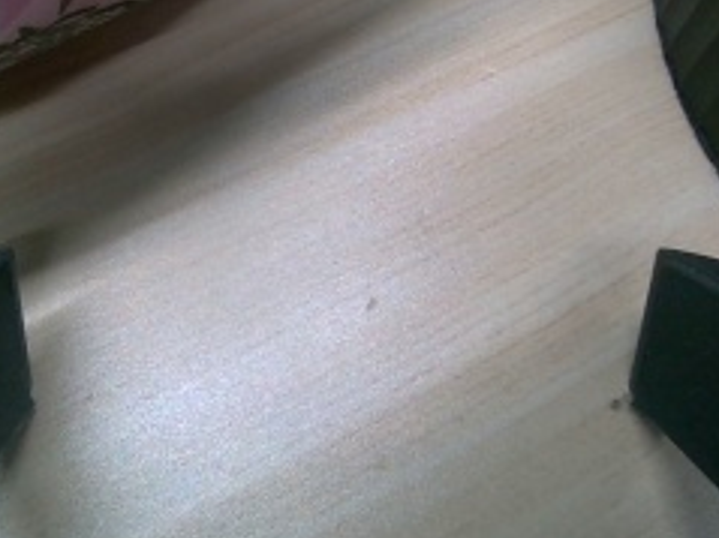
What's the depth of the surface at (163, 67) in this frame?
Somewhere near 121 millimetres.
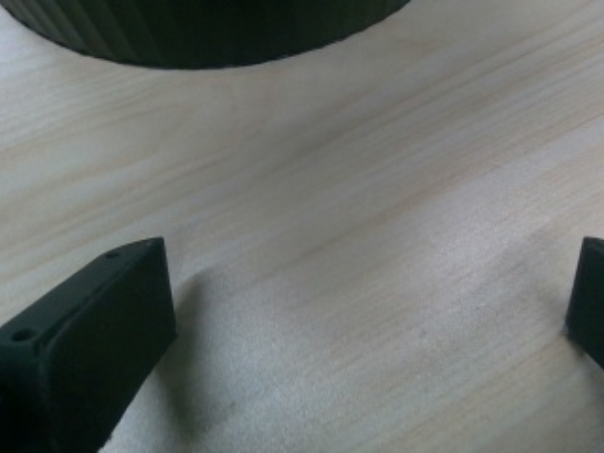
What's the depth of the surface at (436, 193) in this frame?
Somewhere near 113 millimetres.
